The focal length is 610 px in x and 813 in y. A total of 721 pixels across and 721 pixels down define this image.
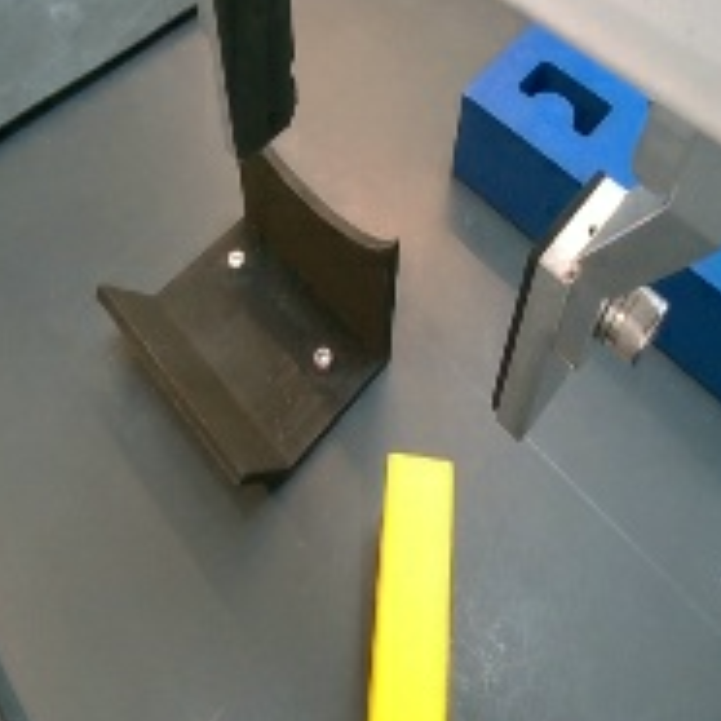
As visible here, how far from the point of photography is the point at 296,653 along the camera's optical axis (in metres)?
0.275

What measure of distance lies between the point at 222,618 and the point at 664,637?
0.206 meters

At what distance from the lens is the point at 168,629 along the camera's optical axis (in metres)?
0.278

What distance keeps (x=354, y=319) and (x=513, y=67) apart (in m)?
0.162

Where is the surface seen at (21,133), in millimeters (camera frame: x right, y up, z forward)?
(-240, 120, 420)

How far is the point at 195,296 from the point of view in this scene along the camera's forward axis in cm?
35.3

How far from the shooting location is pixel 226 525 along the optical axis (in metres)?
0.301

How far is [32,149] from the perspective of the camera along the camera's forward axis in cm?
41.3

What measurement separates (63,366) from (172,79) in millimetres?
197

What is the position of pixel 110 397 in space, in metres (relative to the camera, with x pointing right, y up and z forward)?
(-0.138, -0.015, 0.330)

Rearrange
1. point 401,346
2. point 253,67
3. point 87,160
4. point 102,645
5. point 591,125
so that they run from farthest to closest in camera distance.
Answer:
point 87,160 > point 591,125 > point 401,346 > point 102,645 > point 253,67

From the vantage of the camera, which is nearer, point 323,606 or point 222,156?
point 323,606

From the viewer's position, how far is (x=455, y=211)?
0.396 m

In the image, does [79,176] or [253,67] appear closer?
[253,67]

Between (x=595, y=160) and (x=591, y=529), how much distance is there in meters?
0.156

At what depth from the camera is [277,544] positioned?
11.69 inches

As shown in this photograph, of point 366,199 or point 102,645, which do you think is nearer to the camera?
point 102,645

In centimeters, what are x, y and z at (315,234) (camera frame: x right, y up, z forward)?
(-2.4, 5.1, 32.5)

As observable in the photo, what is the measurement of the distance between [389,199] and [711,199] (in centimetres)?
32.1

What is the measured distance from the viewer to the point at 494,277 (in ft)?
1.224

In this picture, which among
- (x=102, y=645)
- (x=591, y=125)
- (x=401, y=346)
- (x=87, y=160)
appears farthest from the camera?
(x=87, y=160)

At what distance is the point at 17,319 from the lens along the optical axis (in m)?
0.351

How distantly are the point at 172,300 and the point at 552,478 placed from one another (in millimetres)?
224
